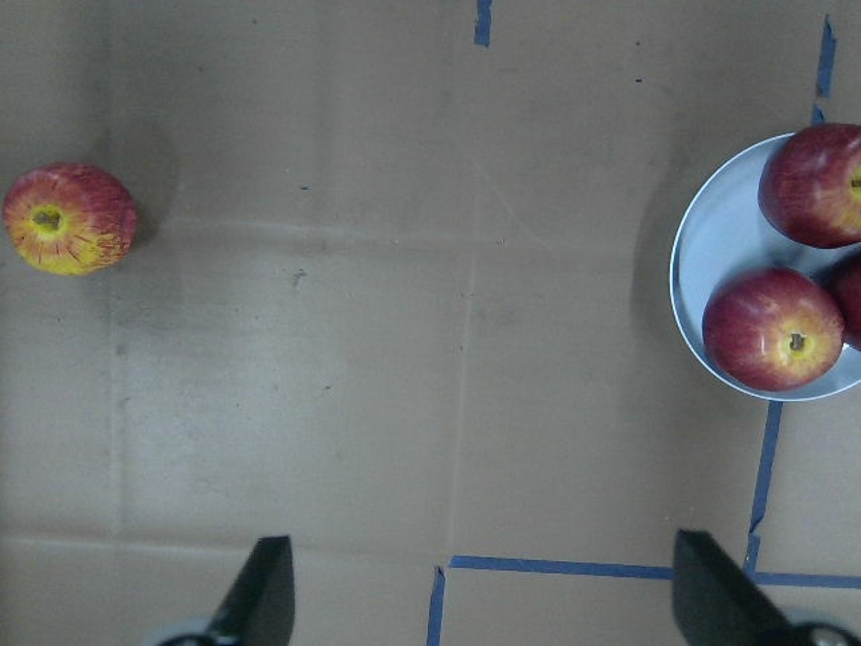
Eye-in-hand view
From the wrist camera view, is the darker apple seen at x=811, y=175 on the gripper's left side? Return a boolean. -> false
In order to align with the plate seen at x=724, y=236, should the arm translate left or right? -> right
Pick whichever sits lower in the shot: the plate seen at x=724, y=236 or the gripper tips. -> the gripper tips
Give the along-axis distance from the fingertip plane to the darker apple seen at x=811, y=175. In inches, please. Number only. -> 8.8
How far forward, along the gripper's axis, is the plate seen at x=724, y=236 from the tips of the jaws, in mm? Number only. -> 285
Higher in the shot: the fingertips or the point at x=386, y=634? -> the fingertips
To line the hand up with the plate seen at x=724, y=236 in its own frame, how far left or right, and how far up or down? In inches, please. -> 7.4 to the right, 3.6 up
